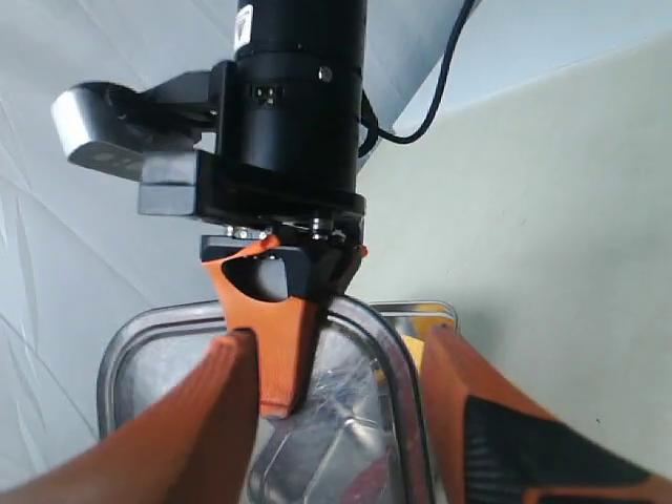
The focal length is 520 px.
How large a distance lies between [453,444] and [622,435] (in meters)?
0.317

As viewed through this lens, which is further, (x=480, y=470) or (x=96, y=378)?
(x=96, y=378)

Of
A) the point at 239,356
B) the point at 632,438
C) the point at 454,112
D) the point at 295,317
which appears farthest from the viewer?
the point at 454,112

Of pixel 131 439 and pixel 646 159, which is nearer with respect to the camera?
pixel 131 439

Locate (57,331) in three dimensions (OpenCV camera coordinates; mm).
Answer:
(-355, 132, 669)

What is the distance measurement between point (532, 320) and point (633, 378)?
0.327 ft

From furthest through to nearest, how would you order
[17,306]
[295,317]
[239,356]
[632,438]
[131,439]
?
[17,306]
[632,438]
[295,317]
[239,356]
[131,439]

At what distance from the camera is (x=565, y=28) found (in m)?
0.846

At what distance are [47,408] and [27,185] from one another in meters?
0.282

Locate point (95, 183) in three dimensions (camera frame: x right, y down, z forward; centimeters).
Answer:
(-32.7, -6.1, 71.1)

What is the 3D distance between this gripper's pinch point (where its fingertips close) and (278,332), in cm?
9.9

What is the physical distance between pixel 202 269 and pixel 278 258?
0.617m

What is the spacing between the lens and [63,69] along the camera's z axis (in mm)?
692

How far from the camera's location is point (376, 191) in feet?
2.774

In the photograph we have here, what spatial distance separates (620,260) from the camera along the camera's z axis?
0.459 meters

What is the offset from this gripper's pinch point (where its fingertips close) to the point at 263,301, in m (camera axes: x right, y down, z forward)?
(-0.032, -0.001, 0.097)

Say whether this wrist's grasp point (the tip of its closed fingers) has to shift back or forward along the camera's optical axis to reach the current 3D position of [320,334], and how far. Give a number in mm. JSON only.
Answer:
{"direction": "forward", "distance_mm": 101}

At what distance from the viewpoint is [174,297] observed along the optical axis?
0.769m

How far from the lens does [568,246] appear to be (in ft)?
1.666

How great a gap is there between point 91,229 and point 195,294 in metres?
0.176

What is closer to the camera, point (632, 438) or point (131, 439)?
point (131, 439)

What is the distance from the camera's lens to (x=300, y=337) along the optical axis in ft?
0.696

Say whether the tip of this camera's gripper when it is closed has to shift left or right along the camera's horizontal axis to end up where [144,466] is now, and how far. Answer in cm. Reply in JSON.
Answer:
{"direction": "left", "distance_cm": 2.6}

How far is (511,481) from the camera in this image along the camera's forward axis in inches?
2.84

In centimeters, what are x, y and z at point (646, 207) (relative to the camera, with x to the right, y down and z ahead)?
(29.1, -1.9, 48.8)

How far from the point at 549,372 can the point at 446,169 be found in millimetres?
402

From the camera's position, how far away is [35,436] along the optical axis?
64.3 cm
